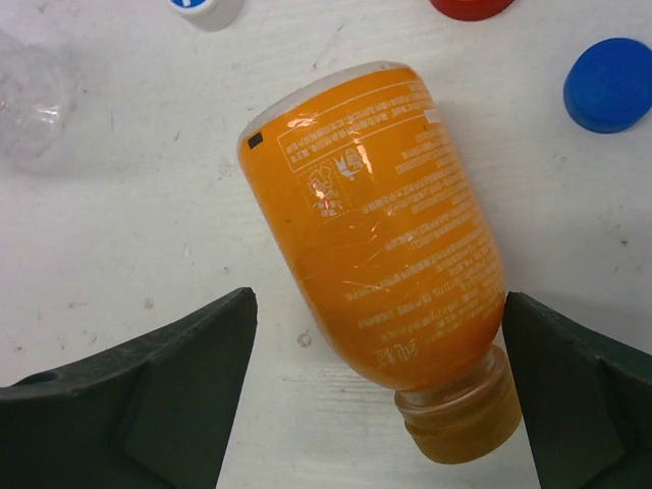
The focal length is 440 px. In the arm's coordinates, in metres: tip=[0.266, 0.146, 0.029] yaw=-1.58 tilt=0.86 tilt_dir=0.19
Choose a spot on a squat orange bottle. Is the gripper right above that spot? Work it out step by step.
Squat orange bottle: at (354, 170)
Where the gripper would land: (379, 298)
Gap right in the picture ≈ 0.004 m
Gap up in the picture ≈ 0.038 m
Picture right, in the arm's axes = (cos(yaw), sin(yaw)) = (cos(-1.58), sin(-1.58)) = (-0.009, -1.000)
Picture up, in the arm's axes = (-sin(yaw), cos(yaw)) = (1.000, -0.009)
Move = gap right × picture right + gap up × picture up = 0.004 × (-0.009, -1.000) + 0.038 × (1.000, -0.009) = (0.038, -0.004) m
New position = tip + move = (0.266, 0.146) + (0.038, -0.004) = (0.304, 0.142) m
Length of the move = √(0.038² + (-0.004)²) = 0.038 m
Lined up (within 0.02 m)? 0.038 ≥ 0.02, so no
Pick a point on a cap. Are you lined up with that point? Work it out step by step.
Cap: at (614, 76)
Where the gripper would land: (379, 298)
Gap right in the picture ≈ 0.077 m
Gap up in the picture ≈ 0.076 m
Picture right, in the arm's axes = (cos(yaw), sin(yaw)) = (cos(-1.58), sin(-1.58)) = (-0.009, -1.000)
Picture up, in the arm's axes = (-sin(yaw), cos(yaw)) = (1.000, -0.009)
Move = gap right × picture right + gap up × picture up = 0.077 × (-0.009, -1.000) + 0.076 × (1.000, -0.009) = (0.075, -0.078) m
New position = tip + move = (0.266, 0.146) + (0.075, -0.078) = (0.341, 0.068) m
Length of the move = √(0.075² + (-0.078)²) = 0.108 m
Lined up (within 0.02 m)? 0.108 ≥ 0.02, so no
